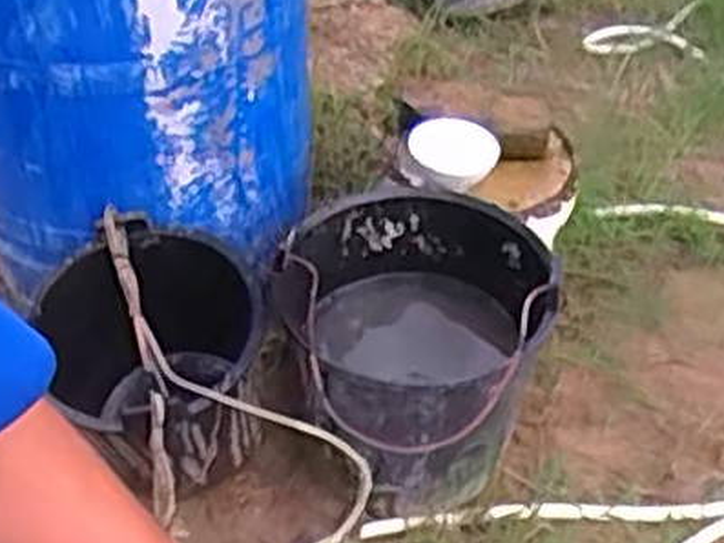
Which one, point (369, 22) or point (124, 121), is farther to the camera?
point (369, 22)

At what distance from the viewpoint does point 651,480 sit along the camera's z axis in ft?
5.564

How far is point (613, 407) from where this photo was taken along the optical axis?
1.780 m

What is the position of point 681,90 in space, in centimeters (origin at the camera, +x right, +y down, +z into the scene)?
(65.4, -37.2, 228.2)

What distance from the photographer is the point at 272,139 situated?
1630mm

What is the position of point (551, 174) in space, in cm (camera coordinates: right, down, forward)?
(29.1, -15.0, 169.7)

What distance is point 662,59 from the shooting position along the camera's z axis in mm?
2343

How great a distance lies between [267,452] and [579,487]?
47.0 centimetres

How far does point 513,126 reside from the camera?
5.653 ft

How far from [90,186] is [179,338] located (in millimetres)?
363

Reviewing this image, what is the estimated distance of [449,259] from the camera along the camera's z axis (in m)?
1.665

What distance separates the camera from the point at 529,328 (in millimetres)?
1446

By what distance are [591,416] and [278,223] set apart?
0.595m

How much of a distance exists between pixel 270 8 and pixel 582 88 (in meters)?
1.004

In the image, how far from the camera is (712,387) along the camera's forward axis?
6.041ft

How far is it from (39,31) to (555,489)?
968 millimetres

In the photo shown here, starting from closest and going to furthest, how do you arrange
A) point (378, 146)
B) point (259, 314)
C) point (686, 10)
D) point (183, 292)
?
1. point (259, 314)
2. point (183, 292)
3. point (378, 146)
4. point (686, 10)

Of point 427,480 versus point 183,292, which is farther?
point 183,292

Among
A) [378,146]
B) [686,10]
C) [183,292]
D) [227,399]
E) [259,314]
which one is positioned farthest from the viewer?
[686,10]

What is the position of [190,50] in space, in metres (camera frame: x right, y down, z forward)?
(-0.224, -0.289, 1.422)

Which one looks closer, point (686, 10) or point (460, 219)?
point (460, 219)

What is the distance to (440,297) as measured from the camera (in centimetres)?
169.5

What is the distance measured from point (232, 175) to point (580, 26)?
1135 mm
